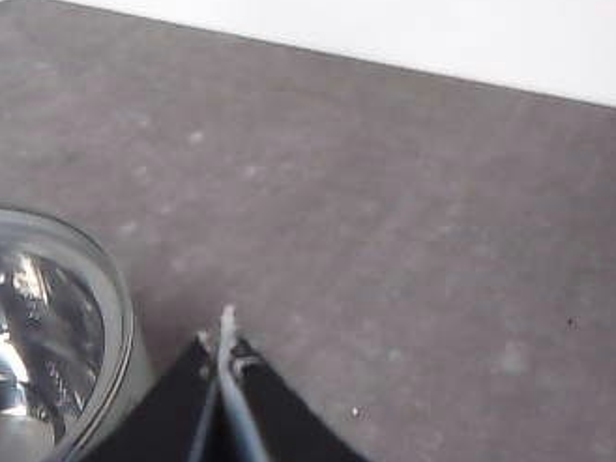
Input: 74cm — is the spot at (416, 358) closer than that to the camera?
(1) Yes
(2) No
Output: (1)
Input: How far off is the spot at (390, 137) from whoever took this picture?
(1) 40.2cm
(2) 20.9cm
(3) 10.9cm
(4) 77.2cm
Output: (4)
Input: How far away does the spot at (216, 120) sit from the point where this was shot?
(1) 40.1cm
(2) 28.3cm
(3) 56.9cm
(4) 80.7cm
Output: (4)
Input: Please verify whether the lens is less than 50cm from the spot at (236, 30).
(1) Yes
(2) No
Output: (2)
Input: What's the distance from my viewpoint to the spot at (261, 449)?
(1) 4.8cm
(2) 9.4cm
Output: (2)
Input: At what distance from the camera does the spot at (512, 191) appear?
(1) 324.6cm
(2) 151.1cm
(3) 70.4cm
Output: (3)
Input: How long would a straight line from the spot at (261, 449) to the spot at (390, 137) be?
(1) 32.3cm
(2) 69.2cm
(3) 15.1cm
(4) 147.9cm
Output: (2)
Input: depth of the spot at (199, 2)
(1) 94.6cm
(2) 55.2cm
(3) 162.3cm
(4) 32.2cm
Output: (1)
